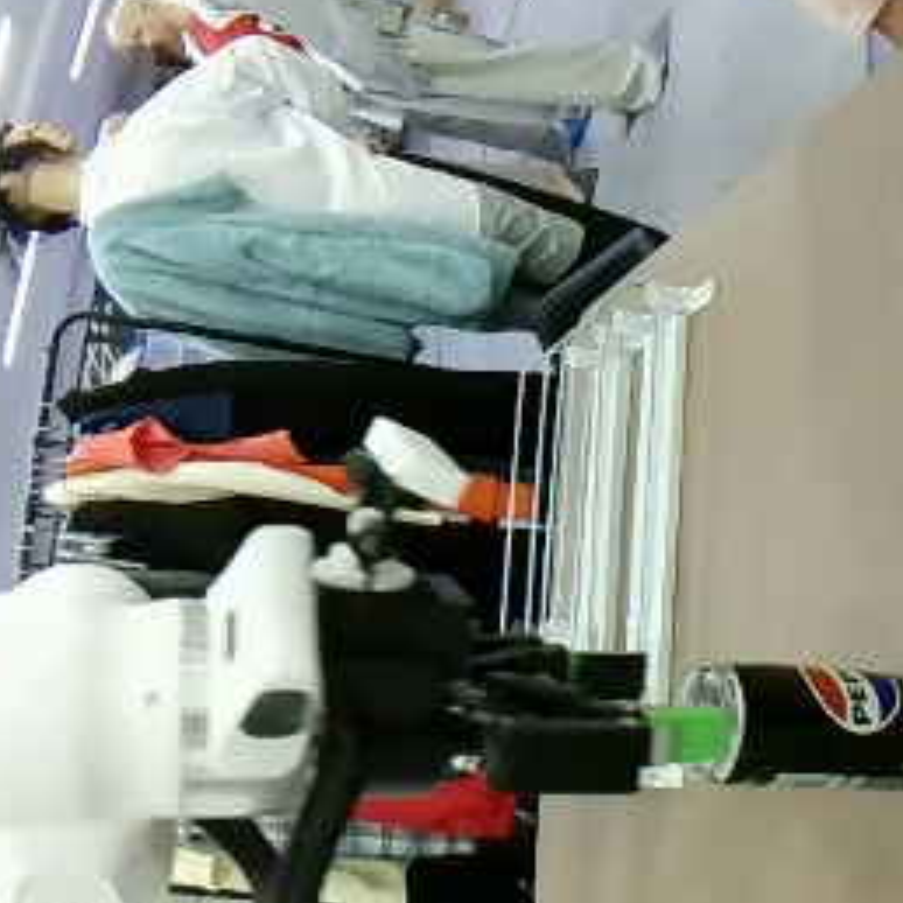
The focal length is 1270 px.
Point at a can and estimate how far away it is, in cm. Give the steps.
Position in the image: (810, 729)
Opposite edges: (825, 784), (829, 668)
Apparent size = sqrt((829 - 825)^2 + (784 - 668)^2) = 116 px
Real size: about 5.2 cm
Distance = focal length * real size / apparent size = 1270 * 5.2 / 116 = 56.9 cm
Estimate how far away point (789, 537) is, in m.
0.786
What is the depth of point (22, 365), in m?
5.198
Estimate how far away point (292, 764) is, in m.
0.455
